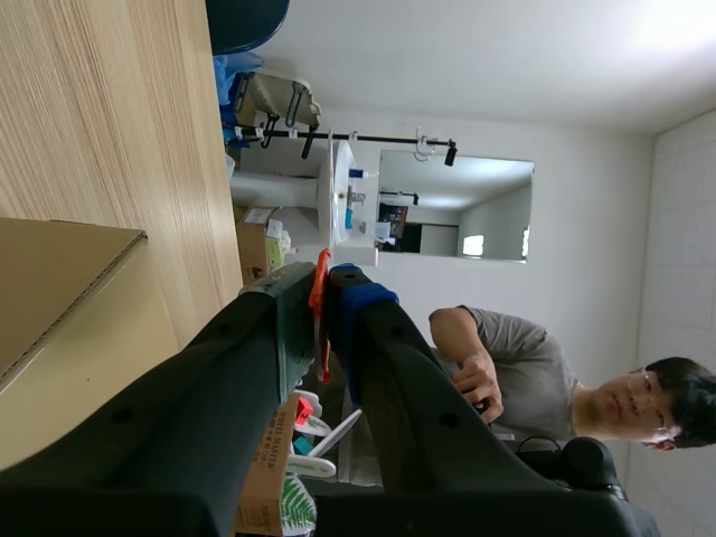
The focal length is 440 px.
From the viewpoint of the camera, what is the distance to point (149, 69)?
340 millimetres

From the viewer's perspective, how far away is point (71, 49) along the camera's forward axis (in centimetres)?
25.4

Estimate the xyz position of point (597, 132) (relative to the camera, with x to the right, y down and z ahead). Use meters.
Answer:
(1.346, -0.768, 2.493)

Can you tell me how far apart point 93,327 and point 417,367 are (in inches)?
4.32

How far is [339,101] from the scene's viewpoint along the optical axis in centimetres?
235.9

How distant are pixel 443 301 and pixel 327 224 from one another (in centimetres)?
86.9

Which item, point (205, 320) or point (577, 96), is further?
point (577, 96)

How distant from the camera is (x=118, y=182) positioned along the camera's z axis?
312 millimetres

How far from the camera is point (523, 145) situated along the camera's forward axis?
2.520 metres

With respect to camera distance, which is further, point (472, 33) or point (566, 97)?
point (566, 97)

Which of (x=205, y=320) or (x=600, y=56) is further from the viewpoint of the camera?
(x=600, y=56)

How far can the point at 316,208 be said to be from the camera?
7.920ft

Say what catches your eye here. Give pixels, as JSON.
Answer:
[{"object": "thin orange-red strip", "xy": [318, 289]}]

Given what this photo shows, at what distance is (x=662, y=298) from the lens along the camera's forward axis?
92.95 inches

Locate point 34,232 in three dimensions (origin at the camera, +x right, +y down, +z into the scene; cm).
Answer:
(-11.9, -1.2, 15.5)

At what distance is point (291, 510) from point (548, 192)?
234.1 centimetres

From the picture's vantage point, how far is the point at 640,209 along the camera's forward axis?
2521 millimetres

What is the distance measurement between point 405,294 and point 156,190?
7.583 feet
